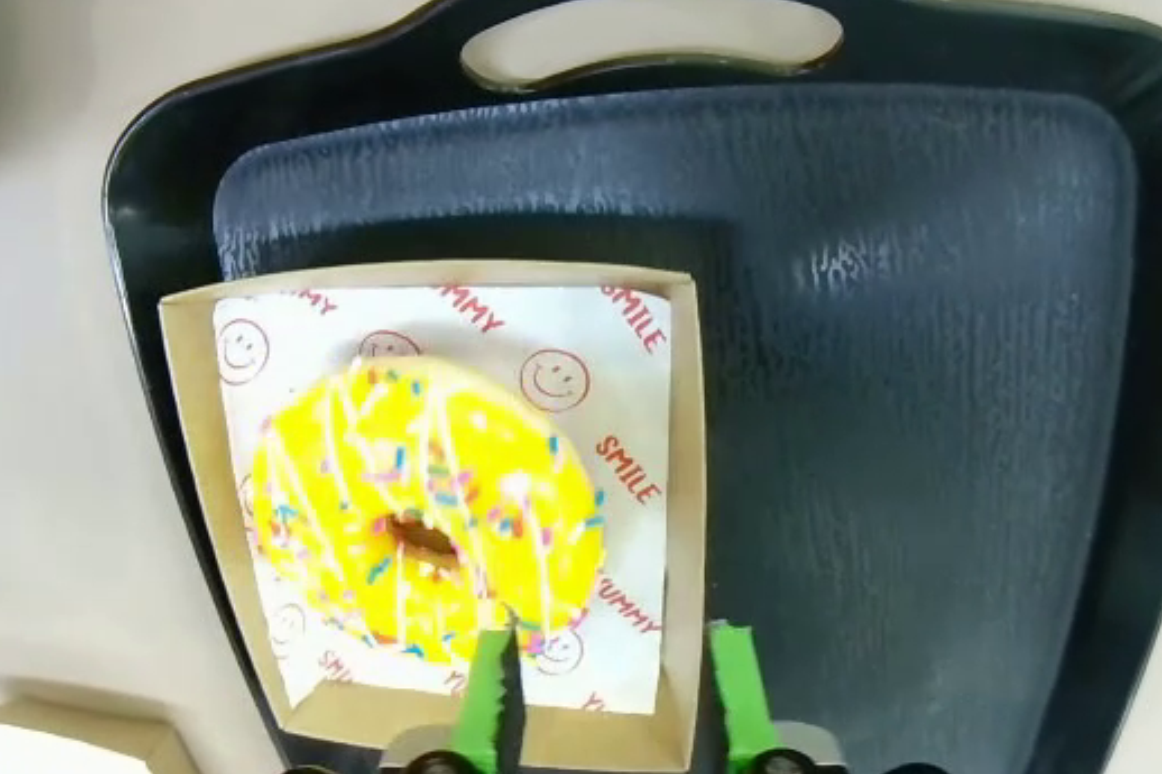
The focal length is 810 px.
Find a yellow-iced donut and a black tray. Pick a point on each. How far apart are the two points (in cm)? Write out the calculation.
Yellow-iced donut: pixel (427, 505), depth ≈ 18.9 cm
Black tray: pixel (970, 393), depth ≈ 20.2 cm
Gap across the image ≈ 14.2 cm
Depth gap = 20.2 − 18.9 = 1.3 cm
Distance = √(gap across the image² + depth gap²) = √(14.2² + 1.3²) = 14.3 cm
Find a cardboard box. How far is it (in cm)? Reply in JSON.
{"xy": [362, 716], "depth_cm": 24.1}
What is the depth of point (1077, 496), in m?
0.211
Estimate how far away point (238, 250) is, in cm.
20.5
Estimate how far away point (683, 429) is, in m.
0.197
